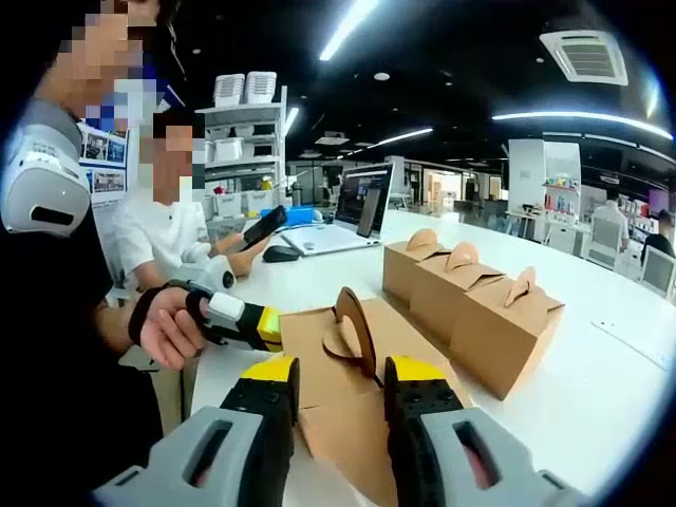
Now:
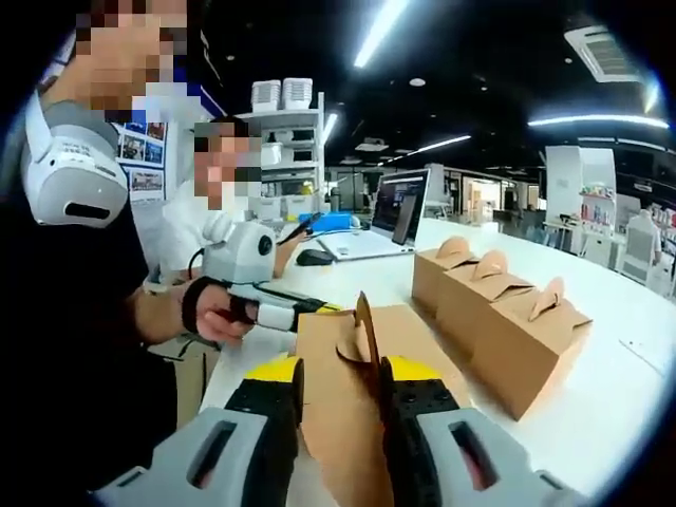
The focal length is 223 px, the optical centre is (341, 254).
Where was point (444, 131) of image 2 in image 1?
[406, 125]
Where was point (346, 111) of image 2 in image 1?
[308, 105]
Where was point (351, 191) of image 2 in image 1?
[310, 185]
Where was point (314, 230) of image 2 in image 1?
[277, 226]
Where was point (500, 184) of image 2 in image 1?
[461, 175]
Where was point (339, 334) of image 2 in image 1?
[324, 331]
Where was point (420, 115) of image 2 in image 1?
[383, 109]
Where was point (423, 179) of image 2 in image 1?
[387, 172]
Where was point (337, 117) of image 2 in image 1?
[298, 111]
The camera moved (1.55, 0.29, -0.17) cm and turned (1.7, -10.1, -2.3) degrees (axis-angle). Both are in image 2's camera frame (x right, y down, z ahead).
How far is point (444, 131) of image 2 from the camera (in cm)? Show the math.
Match in image 1: (406, 125)
Lens distortion: too large to triangulate
Depth ≈ 385.3 cm
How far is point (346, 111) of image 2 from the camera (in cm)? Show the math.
Match in image 1: (308, 105)
Lens distortion: too large to triangulate
Depth ≈ 356.5 cm
